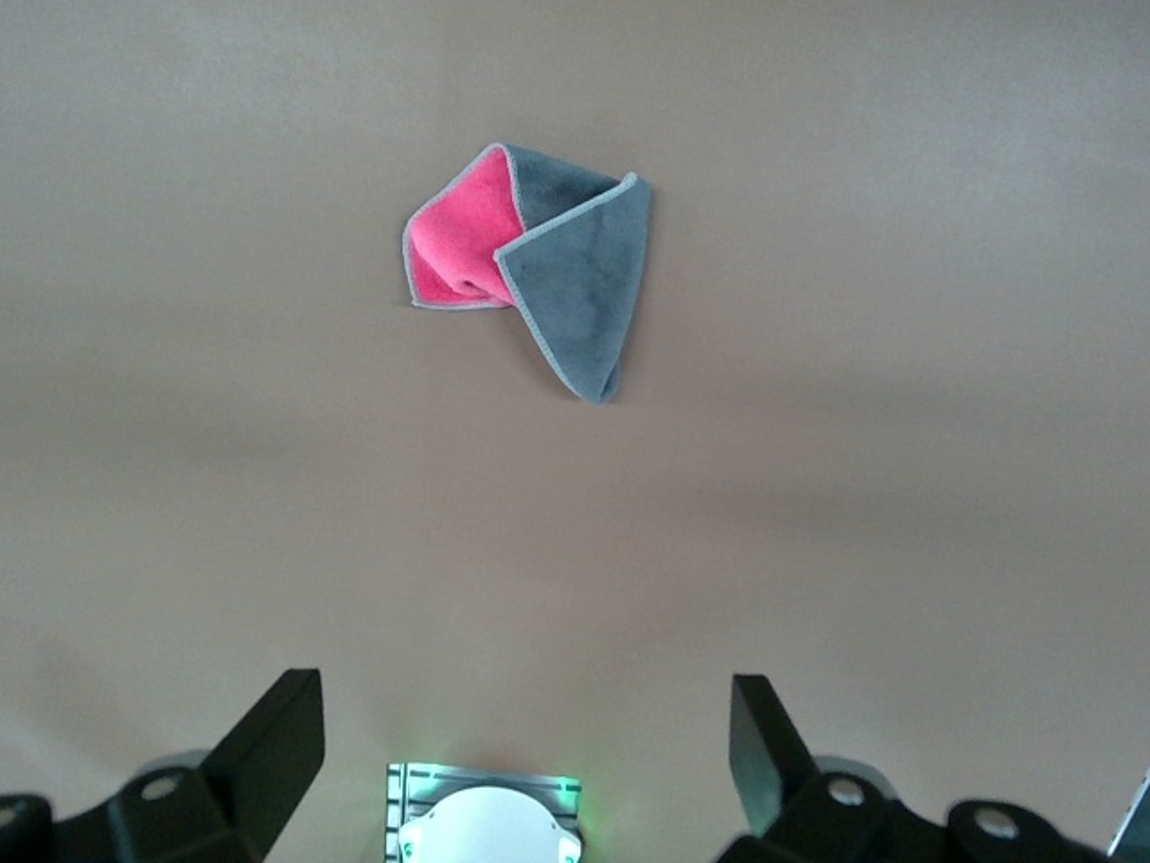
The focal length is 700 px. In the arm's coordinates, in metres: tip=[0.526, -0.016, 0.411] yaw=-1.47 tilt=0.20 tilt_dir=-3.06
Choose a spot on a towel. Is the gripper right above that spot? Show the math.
Towel: at (530, 261)
Where the gripper would land: (560, 359)
Gap right in the picture: about -0.020 m
Gap up in the picture: about 0.071 m
Picture right, in the arm's axes = (cos(yaw), sin(yaw)) = (cos(-1.47), sin(-1.47)) = (0.101, -0.995)
Picture up, in the arm's axes = (-sin(yaw), cos(yaw)) = (0.995, 0.101)
Move = gap right * picture right + gap up * picture up = -0.020 * (0.101, -0.995) + 0.071 * (0.995, 0.101) = (0.069, 0.027) m
New position = tip + move = (0.526, -0.016) + (0.069, 0.027) = (0.595, 0.011) m
Length of the move = sqrt(0.069^2 + 0.027^2) = 0.074 m
Lined up (within 0.02 m)? 0.074 >= 0.02, so no
